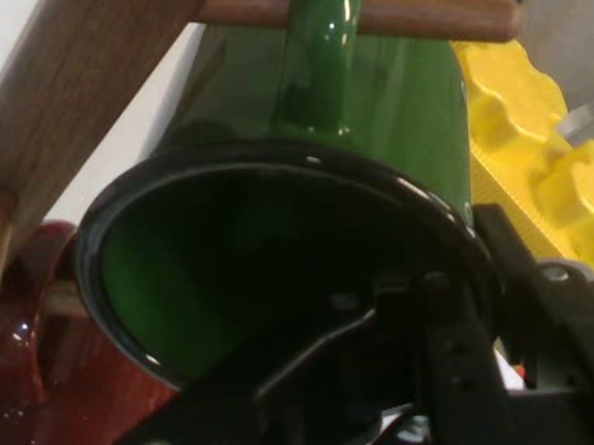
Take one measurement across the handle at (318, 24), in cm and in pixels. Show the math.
Actual size ≈ 1.2 cm
Endpoints: (289, 21), (355, 28)
Size in the image = √((355 - 289)² + (28 - 21)²) = 66 px
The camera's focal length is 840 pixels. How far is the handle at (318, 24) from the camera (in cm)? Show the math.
Distance = focal length × actual size / size in the image = 840 × 1.2 / 66 = 15.3 cm
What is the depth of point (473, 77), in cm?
80.4
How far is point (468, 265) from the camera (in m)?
0.15
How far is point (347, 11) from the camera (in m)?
0.14
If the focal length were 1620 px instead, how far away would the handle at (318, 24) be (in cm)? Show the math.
Distance = focal length × actual size / size in the image = 1620 × 1.2 / 66 = 29.5 cm
